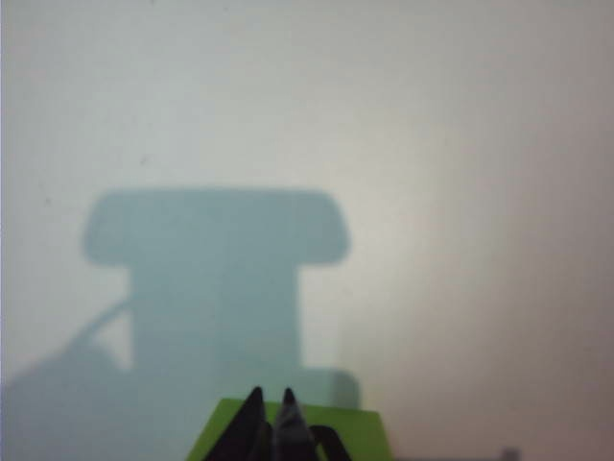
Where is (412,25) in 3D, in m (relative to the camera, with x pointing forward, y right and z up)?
(0.136, 0.030, 0.064)

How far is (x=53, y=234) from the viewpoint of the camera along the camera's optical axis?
138 millimetres

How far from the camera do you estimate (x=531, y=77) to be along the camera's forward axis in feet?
0.448

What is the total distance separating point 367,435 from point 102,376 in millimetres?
85

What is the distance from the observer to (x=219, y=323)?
139 millimetres

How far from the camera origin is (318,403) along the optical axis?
14.0 centimetres

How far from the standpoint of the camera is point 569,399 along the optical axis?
0.139m

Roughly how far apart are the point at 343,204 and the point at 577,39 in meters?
0.089

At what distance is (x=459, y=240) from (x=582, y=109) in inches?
2.21

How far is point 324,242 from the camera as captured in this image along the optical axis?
0.453 ft

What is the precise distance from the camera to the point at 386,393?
0.140 m

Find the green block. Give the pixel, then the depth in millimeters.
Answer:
(355, 435), 129 millimeters

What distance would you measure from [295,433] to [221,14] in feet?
0.398

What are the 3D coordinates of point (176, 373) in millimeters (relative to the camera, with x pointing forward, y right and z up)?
(140, -44, -45)

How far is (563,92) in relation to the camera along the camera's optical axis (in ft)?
0.448
